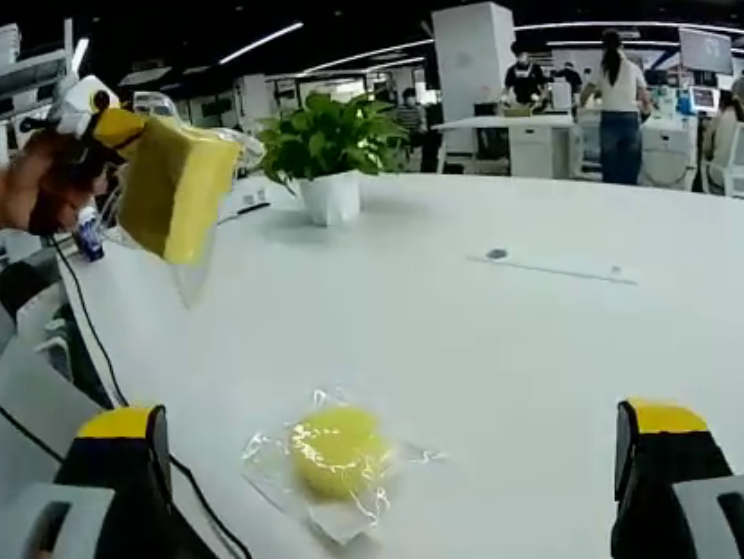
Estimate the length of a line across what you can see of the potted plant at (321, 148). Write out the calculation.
True span: about 26.6 cm
Opposite edges: (296, 189), (355, 97)
Span in the image = sqrt((355 - 296)^2 + (189 - 97)^2) = 109 px
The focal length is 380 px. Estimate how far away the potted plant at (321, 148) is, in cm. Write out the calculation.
Distance = focal length * true span / span in the image = 380 * 26.6 / 109 = 92.7 cm
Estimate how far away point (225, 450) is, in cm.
31.0
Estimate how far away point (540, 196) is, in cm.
94.3
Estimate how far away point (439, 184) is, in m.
1.185
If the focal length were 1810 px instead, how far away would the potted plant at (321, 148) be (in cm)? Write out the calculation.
Distance = focal length * true span / span in the image = 1810 * 26.6 / 109 = 441.7 cm
